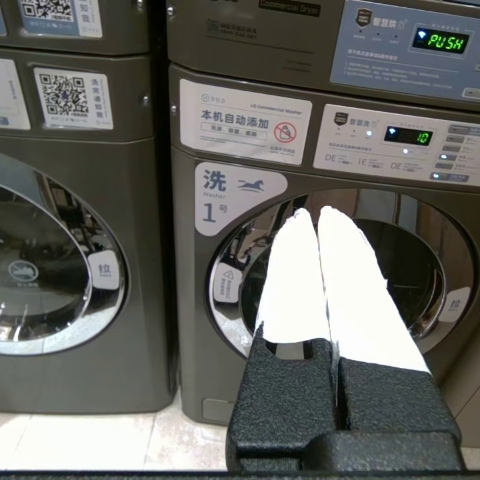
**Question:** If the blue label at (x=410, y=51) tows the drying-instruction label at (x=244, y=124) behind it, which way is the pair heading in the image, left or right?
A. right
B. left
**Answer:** A

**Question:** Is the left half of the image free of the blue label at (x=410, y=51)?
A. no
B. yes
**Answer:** B

